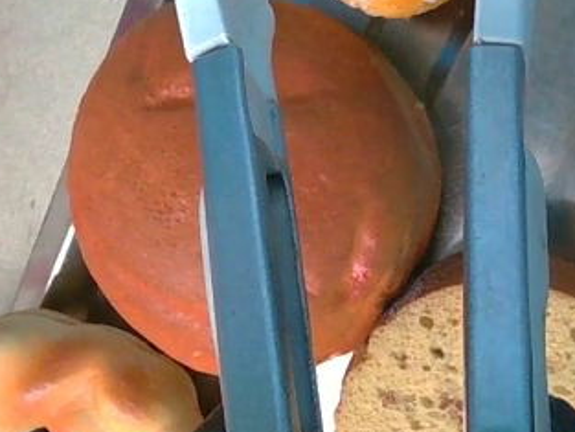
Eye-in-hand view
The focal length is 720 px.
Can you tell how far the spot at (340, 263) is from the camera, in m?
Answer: ~0.156 metres.
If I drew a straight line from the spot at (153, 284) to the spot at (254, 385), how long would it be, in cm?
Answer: ~9.4 centimetres.
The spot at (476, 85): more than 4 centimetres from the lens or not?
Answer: Yes.
